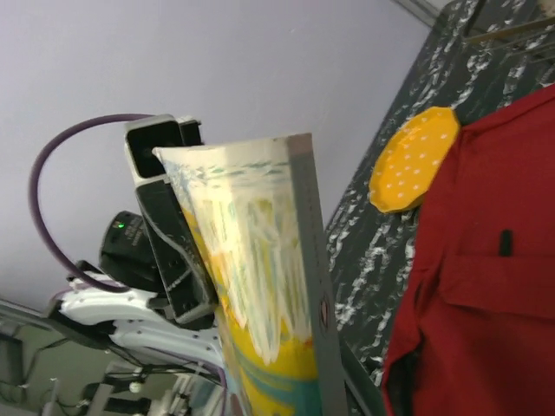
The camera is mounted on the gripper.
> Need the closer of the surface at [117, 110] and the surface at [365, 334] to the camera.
The surface at [365, 334] is in front.
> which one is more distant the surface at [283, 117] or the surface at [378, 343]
the surface at [283, 117]
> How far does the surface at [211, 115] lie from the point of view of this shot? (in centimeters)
I'd say 73.7 centimeters.
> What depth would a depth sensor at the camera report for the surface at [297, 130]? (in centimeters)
Looks like 79.7 centimeters.
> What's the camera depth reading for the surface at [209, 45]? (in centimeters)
I'd estimate 67.8 centimeters.
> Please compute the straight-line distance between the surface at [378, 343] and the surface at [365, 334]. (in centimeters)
Approximately 2.6 centimeters.
